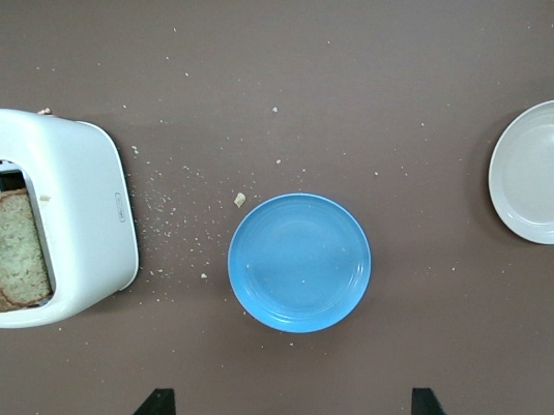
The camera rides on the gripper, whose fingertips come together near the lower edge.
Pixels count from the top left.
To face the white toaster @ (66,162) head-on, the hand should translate 10.0 inches to the left and 5.0 inches up.
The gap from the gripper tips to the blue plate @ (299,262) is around 16.3 inches.
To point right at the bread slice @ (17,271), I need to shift 11.8 inches to the left and 0.6 inches up.
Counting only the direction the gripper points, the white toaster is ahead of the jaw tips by 10.3 inches.
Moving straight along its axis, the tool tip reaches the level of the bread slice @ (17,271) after 9.6 inches.
